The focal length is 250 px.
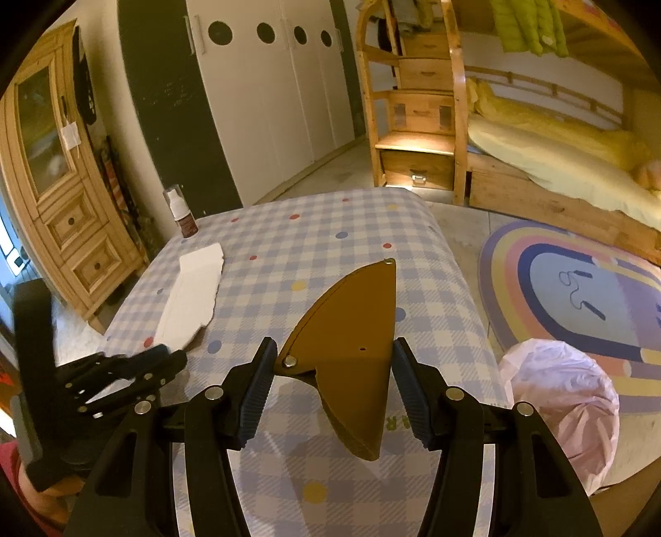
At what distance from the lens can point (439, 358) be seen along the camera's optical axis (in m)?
0.168

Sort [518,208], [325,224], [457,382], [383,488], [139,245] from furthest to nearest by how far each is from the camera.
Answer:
[139,245], [518,208], [325,224], [457,382], [383,488]

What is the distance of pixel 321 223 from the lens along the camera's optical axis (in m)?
0.335

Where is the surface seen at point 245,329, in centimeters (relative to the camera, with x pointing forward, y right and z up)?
(21.8, -8.0, -4.4)

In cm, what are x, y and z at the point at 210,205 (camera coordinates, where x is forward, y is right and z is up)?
(111.7, -61.1, 37.7)

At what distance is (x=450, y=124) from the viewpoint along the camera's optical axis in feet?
3.781

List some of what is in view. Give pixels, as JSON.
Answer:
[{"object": "rainbow rug", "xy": [578, 289]}, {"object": "crumpled pink plastic bag", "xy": [566, 405]}]

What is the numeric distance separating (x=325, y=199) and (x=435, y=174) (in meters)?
1.091

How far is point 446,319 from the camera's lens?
19.3 cm

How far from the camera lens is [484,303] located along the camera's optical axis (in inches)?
27.35

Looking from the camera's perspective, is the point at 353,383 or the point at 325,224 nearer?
the point at 353,383

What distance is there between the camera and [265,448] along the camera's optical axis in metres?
0.137

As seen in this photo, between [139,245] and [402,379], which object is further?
[139,245]

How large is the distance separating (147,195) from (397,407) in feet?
4.496

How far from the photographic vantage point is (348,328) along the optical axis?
0.429 feet

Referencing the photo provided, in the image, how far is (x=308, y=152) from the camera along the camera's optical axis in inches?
66.63

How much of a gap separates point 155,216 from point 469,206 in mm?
1613

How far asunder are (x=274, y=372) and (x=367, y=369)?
43 mm
